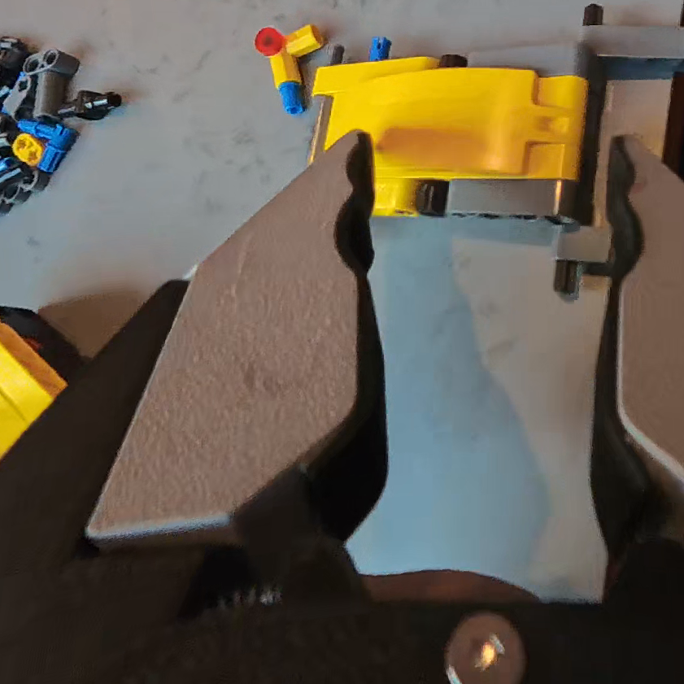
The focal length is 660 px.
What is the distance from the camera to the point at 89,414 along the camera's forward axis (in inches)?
3.34

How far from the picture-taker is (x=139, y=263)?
0.212 m

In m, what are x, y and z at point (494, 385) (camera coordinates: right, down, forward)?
(0.036, 0.009, 0.151)

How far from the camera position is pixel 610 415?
0.071 metres

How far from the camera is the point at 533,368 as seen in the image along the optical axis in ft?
0.480

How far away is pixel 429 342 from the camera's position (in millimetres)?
160

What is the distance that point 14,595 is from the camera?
0.234 ft

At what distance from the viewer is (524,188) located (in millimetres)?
135

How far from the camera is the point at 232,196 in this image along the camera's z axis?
0.196m

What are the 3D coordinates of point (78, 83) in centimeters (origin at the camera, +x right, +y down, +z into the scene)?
(-8.7, -9.0, 23.6)

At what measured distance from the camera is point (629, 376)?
0.245ft

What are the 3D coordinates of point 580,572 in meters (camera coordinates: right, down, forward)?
(0.050, 0.046, 0.139)
